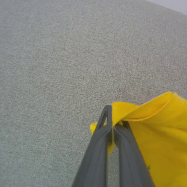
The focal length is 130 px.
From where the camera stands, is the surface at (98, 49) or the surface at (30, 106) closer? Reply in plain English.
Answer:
The surface at (30, 106), by the look of it.
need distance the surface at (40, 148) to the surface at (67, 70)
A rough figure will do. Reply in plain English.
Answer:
Around 4 inches.
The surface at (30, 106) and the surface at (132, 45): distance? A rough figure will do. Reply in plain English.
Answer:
Estimated: 8 inches.
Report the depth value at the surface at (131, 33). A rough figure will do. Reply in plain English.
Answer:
Estimated at 10 inches.
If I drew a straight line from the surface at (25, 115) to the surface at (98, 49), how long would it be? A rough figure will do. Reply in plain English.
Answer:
Looks like 6 inches.
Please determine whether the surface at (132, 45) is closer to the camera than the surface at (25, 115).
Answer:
No.
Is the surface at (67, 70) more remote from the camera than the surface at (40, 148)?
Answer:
Yes.
